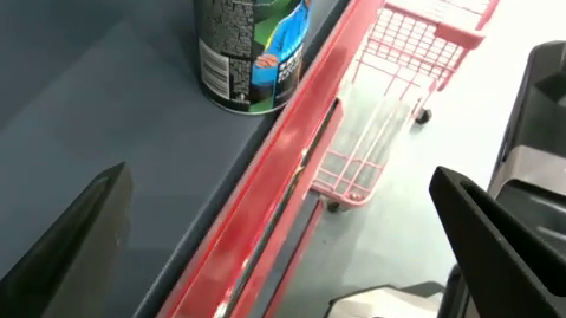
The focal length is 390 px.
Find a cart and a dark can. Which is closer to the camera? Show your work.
Cart: pixel (424, 33), depth ≈ 69.3 cm
Dark can: pixel (251, 7), depth ≈ 19.3 cm
Depths: 19.3 < 69.3
Closer to the camera: dark can
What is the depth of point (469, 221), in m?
0.11
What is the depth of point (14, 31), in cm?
27.9
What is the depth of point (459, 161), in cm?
139.5
